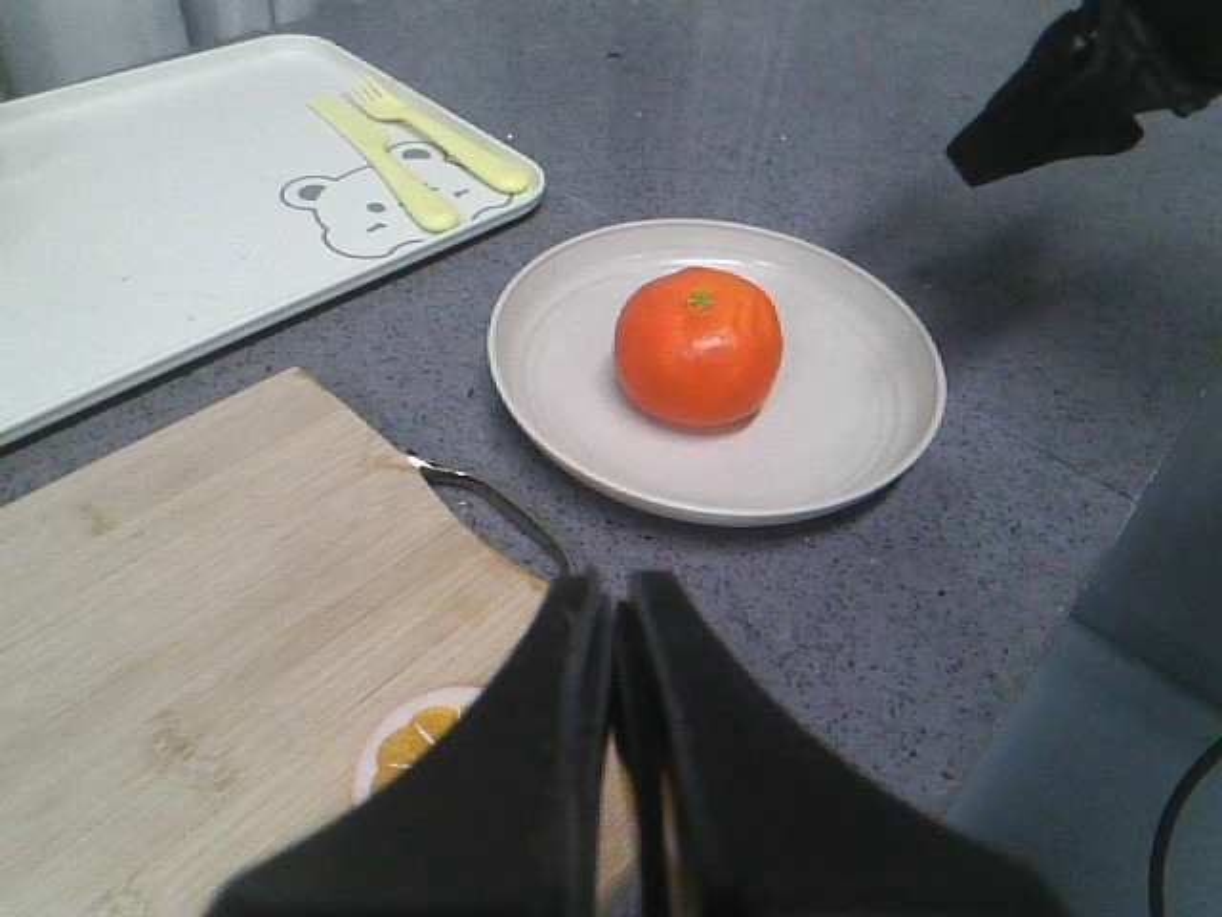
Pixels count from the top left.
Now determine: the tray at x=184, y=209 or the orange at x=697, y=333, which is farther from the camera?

tray

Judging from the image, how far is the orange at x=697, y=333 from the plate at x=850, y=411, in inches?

3.7

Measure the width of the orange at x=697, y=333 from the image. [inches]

2.7

